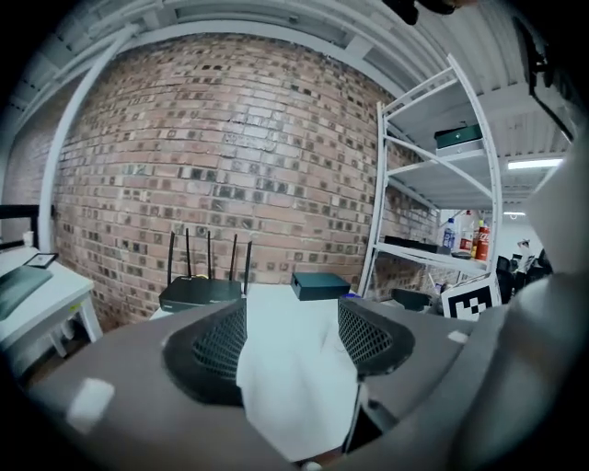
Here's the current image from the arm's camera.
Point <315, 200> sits 65.9 cm from the camera.
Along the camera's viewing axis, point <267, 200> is 59.7 cm out.
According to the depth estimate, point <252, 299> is 47.9 cm from the camera.
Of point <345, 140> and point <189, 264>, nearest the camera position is point <189, 264>.
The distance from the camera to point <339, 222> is 70.9 cm.
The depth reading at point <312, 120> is 61.3 cm.
